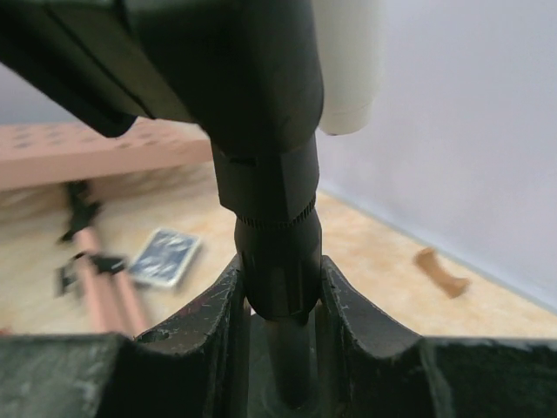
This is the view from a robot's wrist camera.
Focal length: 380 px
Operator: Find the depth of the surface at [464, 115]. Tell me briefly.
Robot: About 0.489 m.
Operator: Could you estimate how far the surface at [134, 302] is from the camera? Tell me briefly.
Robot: Roughly 0.415 m from the viewpoint.
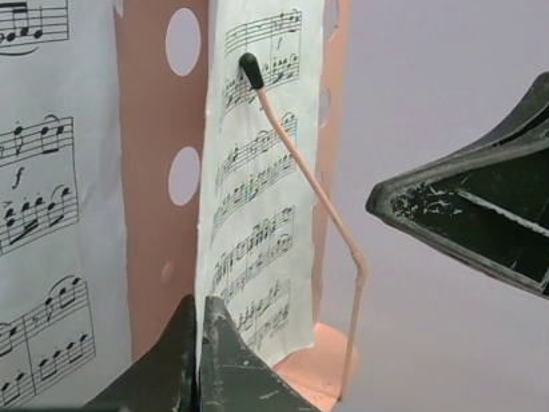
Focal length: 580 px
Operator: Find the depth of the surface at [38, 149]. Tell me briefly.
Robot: About 0.127 m.
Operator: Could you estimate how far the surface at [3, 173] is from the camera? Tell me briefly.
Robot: Roughly 0.120 m from the viewpoint.
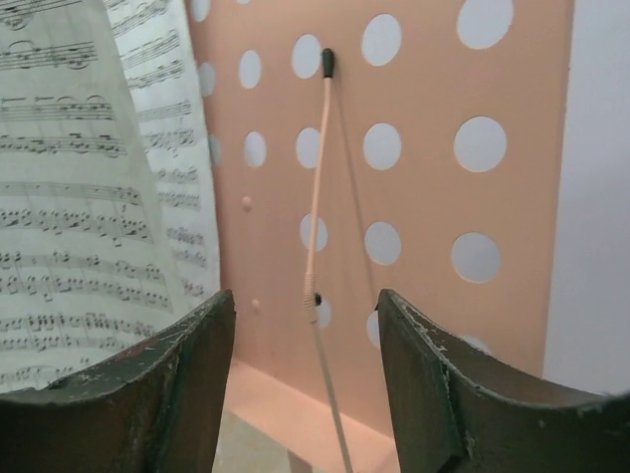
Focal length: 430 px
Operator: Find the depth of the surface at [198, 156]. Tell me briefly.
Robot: About 0.268 m.
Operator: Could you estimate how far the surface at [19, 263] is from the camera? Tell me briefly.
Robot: Roughly 0.250 m from the viewpoint.
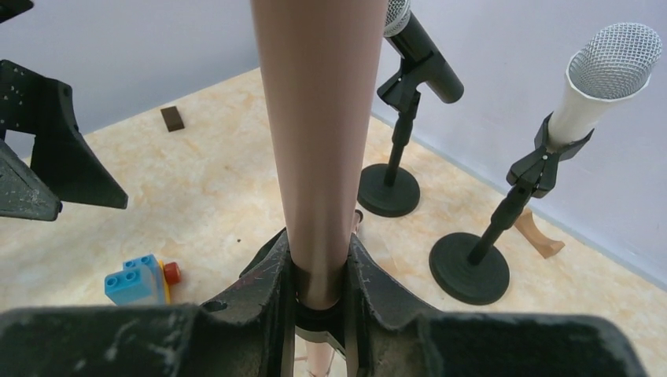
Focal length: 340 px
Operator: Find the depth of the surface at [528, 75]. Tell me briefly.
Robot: About 0.506 m.
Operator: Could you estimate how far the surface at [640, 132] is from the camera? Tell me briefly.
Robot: Roughly 0.442 m from the viewpoint.
